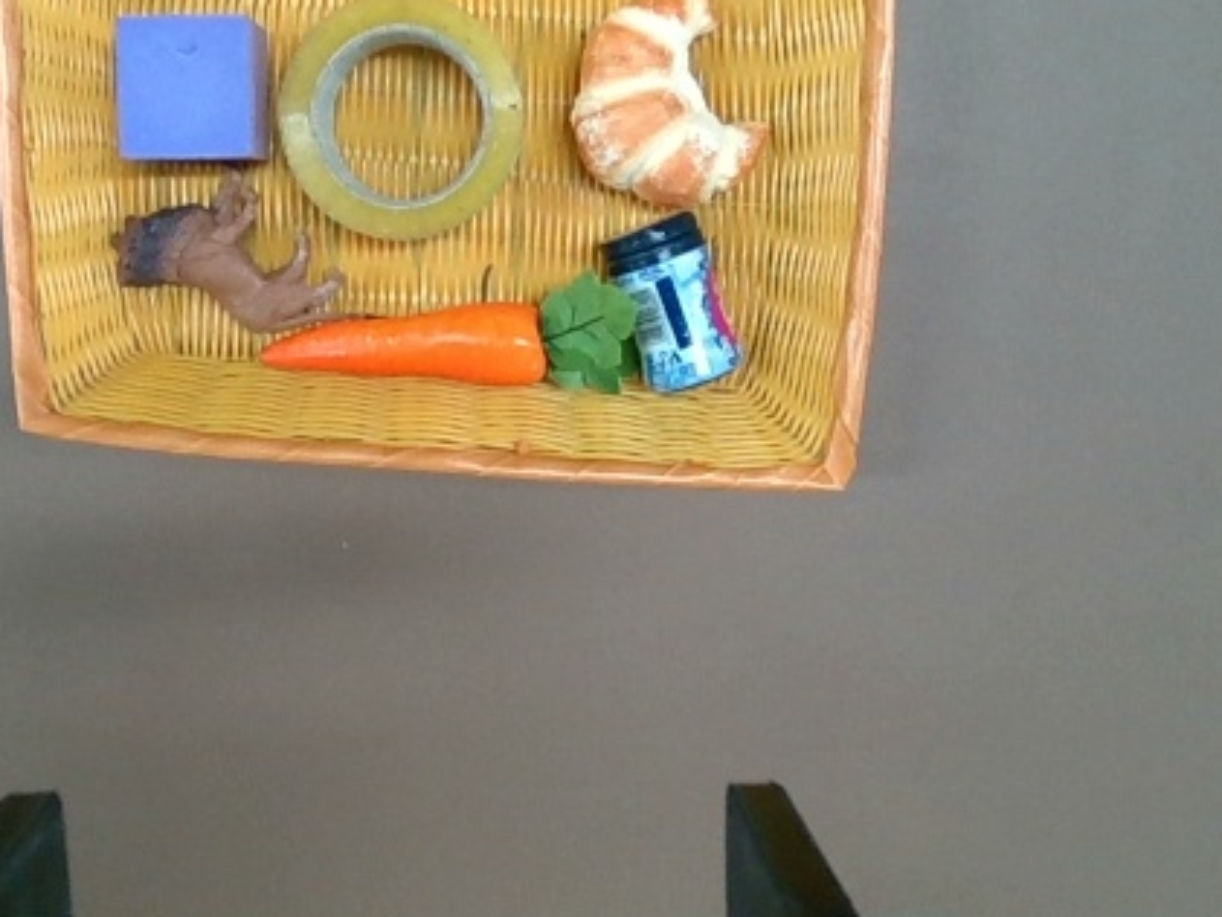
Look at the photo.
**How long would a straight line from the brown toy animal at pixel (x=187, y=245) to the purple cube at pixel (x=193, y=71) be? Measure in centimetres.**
~8.4 centimeters.

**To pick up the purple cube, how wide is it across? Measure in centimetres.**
~6.6 centimeters.

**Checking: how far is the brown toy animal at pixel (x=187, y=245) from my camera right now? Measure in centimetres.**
~53.8 centimeters.

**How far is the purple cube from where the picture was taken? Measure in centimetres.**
~49.5 centimeters.

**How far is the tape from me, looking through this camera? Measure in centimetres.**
~50.2 centimeters.

